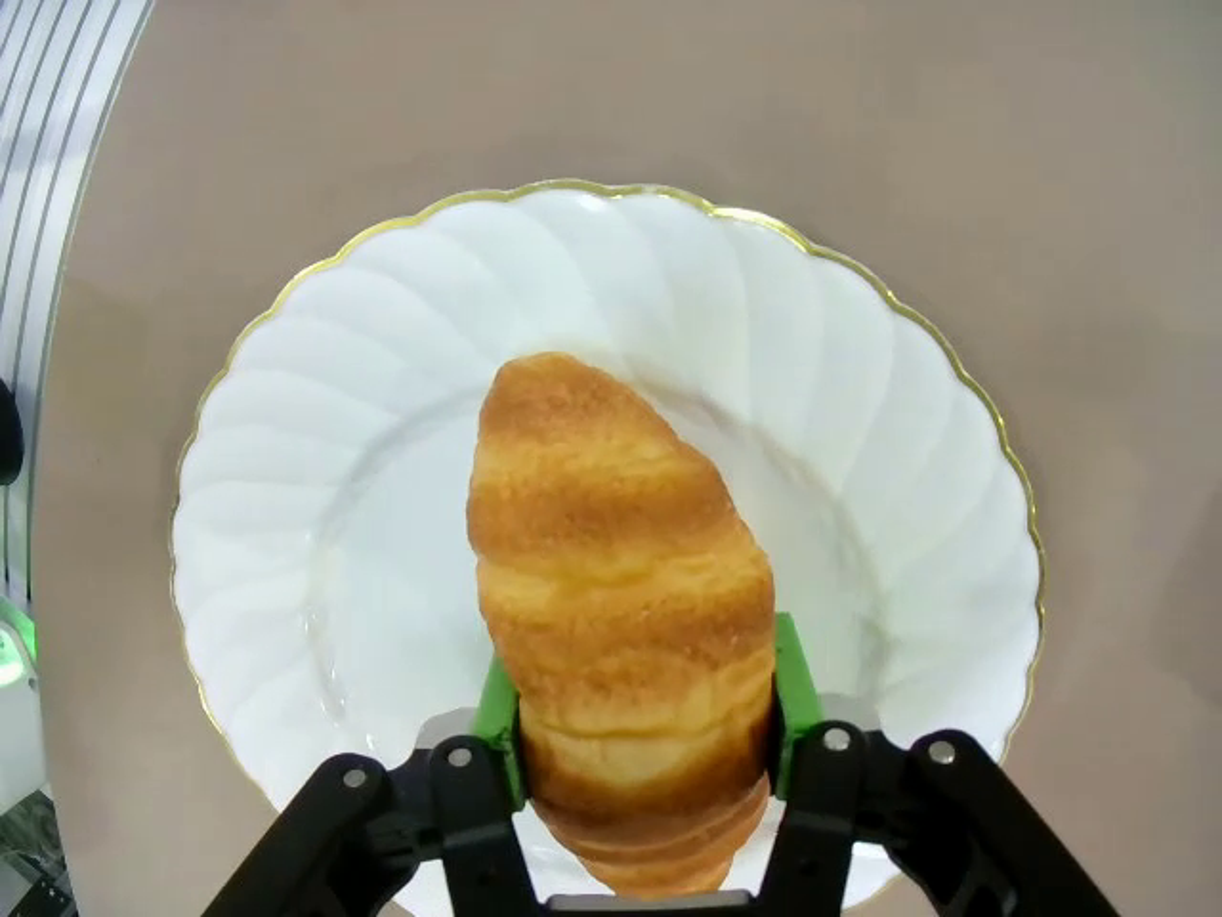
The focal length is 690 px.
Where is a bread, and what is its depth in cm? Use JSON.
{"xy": [615, 575], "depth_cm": 10.9}
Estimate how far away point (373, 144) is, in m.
0.14
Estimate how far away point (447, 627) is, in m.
0.16
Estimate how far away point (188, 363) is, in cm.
15.8
